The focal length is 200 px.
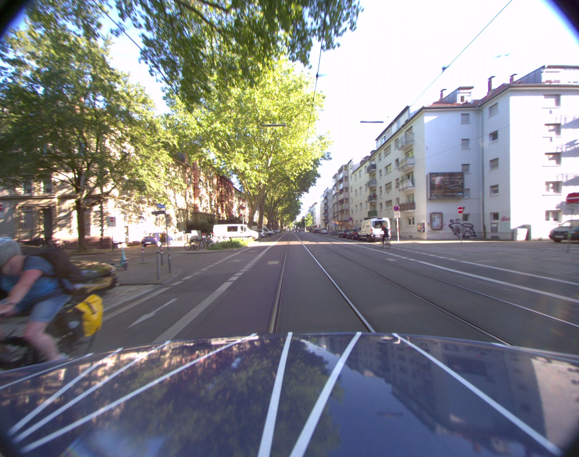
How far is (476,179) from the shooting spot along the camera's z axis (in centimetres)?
2207

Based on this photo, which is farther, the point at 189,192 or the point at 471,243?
the point at 189,192

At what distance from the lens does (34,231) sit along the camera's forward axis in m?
19.3

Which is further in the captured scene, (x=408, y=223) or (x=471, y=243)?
(x=408, y=223)

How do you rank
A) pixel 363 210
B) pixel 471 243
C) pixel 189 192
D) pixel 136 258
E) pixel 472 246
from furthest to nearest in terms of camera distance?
pixel 363 210
pixel 189 192
pixel 471 243
pixel 472 246
pixel 136 258

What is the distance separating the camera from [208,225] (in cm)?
3362

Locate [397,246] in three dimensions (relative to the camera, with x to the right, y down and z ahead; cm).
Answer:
(908, 130, 1719)

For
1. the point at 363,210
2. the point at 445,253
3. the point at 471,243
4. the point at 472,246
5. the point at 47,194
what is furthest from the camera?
the point at 363,210

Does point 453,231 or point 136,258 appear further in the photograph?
point 453,231

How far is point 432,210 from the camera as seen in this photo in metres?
22.1

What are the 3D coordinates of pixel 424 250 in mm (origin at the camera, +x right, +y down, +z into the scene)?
(8926, 1348, 13557)

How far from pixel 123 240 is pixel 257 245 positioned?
44.8 ft

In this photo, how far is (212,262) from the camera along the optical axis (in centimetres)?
1125

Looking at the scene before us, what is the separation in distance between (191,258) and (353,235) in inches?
797

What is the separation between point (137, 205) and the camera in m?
22.8

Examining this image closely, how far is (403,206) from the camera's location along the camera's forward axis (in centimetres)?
2529

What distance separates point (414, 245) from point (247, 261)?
14710 mm

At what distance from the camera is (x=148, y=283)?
6.98 metres

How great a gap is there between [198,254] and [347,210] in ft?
147

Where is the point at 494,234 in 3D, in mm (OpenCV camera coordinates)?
(20803, 377, 20795)

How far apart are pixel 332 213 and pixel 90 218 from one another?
6196cm

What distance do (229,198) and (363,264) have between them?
5260 centimetres

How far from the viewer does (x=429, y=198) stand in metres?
22.1
